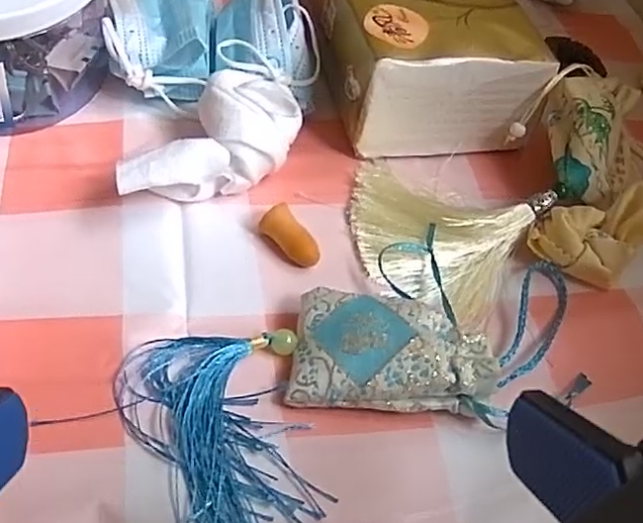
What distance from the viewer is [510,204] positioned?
1.145 feet

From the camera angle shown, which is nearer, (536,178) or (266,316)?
(266,316)

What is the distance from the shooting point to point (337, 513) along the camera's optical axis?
241mm

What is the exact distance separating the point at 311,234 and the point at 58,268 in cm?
10.8

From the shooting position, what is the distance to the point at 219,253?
304 mm

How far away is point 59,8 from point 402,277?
187 millimetres

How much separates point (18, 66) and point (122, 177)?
0.076m

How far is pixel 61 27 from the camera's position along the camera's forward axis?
0.987ft

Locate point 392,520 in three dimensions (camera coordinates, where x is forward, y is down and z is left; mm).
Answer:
(243, 89, -25)

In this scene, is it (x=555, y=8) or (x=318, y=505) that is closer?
(x=318, y=505)

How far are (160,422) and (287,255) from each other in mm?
91

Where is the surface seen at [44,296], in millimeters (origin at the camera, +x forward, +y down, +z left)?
(278, 15, 109)

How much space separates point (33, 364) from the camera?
25.9 cm

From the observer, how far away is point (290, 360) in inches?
10.78

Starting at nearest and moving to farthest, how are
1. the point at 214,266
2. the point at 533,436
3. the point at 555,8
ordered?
the point at 533,436
the point at 214,266
the point at 555,8

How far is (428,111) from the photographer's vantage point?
1.096 feet

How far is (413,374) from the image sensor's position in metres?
0.257

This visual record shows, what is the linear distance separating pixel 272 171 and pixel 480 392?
0.134 metres

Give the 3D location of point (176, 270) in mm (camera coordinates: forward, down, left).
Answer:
(294, 4, 58)

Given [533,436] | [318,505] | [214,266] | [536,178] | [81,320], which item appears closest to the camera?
[533,436]

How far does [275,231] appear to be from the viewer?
0.305m

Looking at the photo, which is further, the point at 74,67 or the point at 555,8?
the point at 555,8
